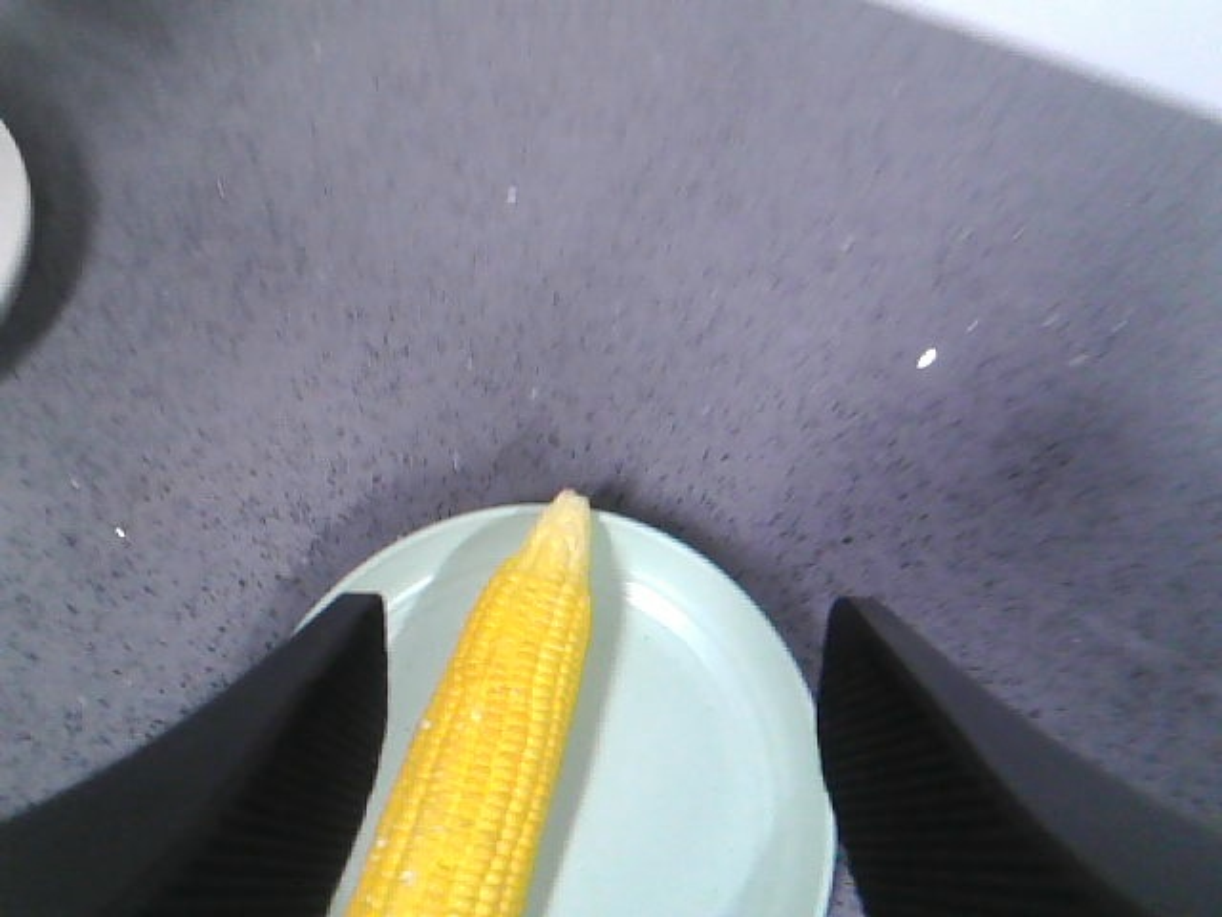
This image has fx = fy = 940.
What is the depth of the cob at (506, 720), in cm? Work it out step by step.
Physical size ≈ 4.2 cm
Opposite edges: (435, 694), (563, 742)
Size in the image = √((563 − 435)² + (742 − 694)²) = 137 px
Distance = focal length × physical size / size in the image = 940 × 4.2 / 137 = 28.8 cm
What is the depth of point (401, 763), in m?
0.288
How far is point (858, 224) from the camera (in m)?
0.417
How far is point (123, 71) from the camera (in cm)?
47.5
